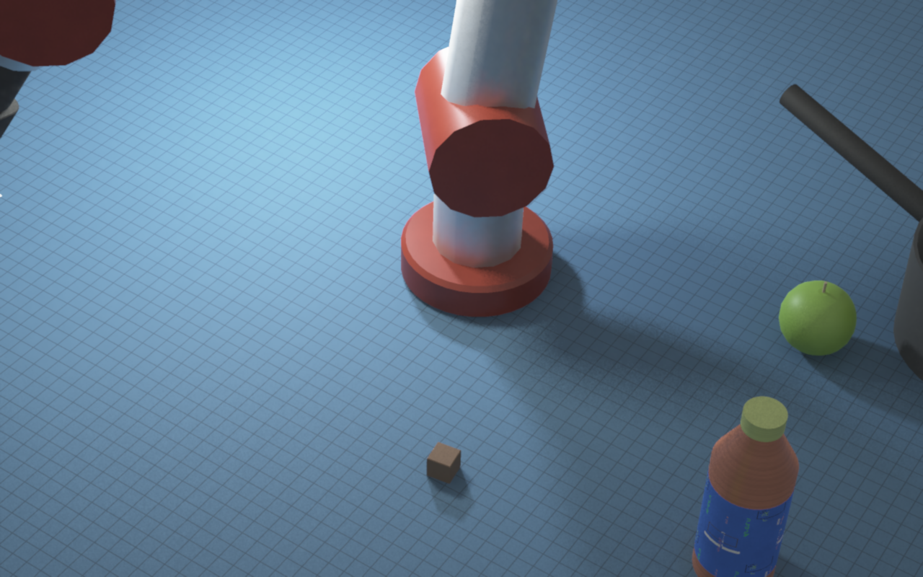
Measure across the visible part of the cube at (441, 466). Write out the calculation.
Physical span ~ 2.7 cm
Opposite edges: (437, 479), (449, 446)
Apparent span = sqrt((449 - 437)**2 + (479 - 446)**2) = 35 px
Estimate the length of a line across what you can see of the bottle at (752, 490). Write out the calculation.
Physical span ~ 6.0 cm
Opposite edges: (706, 481), (792, 498)
Apparent span = sqrt((792 - 706)**2 + (498 - 481)**2) = 88 px
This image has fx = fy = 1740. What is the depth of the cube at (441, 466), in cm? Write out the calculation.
Distance = focal length * physical span / apparent span = 1740 * 2.7 / 35 = 134.2 cm
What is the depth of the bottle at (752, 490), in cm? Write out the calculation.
Distance = focal length * physical span / apparent span = 1740 * 6.0 / 88 = 118.6 cm
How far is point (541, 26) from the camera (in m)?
1.312
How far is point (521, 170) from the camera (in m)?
1.374
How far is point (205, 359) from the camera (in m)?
1.418
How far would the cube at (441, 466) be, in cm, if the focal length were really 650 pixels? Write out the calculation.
Distance = focal length * physical span / apparent span = 650 * 2.7 / 35 = 50.1 cm
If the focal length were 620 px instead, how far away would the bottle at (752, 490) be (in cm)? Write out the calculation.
Distance = focal length * physical span / apparent span = 620 * 6.0 / 88 = 42.3 cm
